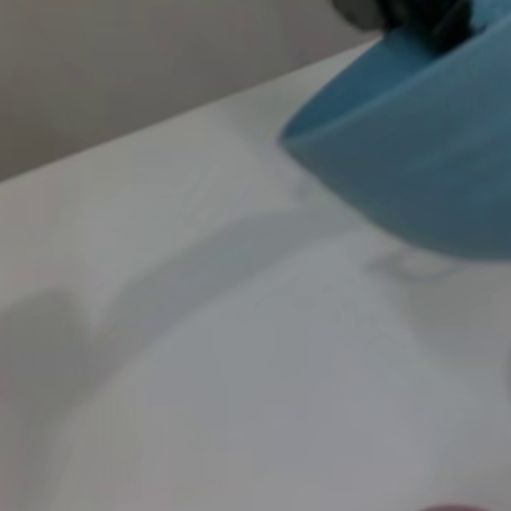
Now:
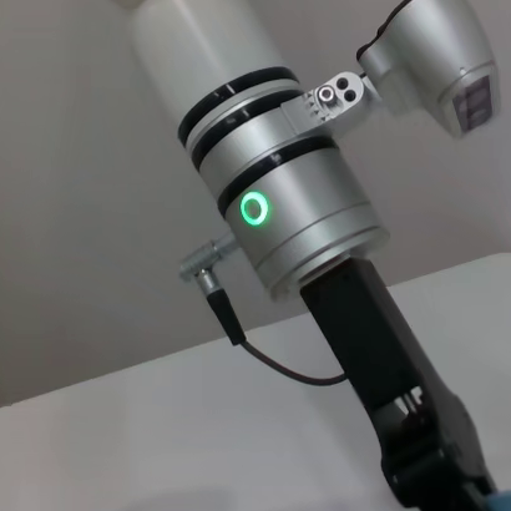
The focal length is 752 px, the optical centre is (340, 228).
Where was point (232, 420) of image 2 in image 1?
[213, 191]
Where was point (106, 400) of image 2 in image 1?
[66, 179]
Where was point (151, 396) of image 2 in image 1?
[117, 172]
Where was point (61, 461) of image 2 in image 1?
[16, 250]
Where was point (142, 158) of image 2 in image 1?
out of view
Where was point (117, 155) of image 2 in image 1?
out of view
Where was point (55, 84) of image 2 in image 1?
out of view
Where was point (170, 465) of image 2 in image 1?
[141, 246]
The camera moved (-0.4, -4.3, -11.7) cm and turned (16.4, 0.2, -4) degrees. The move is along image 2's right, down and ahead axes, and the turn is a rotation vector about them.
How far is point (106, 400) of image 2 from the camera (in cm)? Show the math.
Match in image 1: (66, 179)
Lens distortion: small
Corrected for the turn = (66, 179) rotated by (-16.4, -0.2, 4) degrees = (54, 377)
Parallax in x = 54 − 106 = -52 px
Pixels from centre = 54 − 340 = -286 px
Depth = (focal length × move right − pixels from centre × move ahead) / parallax = (752 × (-0.4) − (-286) × (-11.7)) / (-52) = (-300.8 − 3346.2) / (-52) = -3647 / (-52) = 70.1 cm
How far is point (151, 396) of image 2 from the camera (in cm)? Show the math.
Match in image 1: (117, 172)
Lens distortion: small
Corrected for the turn = (117, 172) rotated by (-16.4, -0.2, 4) degrees = (107, 374)
Parallax in x = 107 − 151 = -44 px
Pixels from centre = 107 − 340 = -233 px
Depth = (focal length × move right − pixels from centre × move ahead) / parallax = (752 × (-0.4) − (-233) × (-11.7)) / (-44) = (-300.8 − 2726.1) / (-44) = -3026.9 / (-44) = 68.8 cm
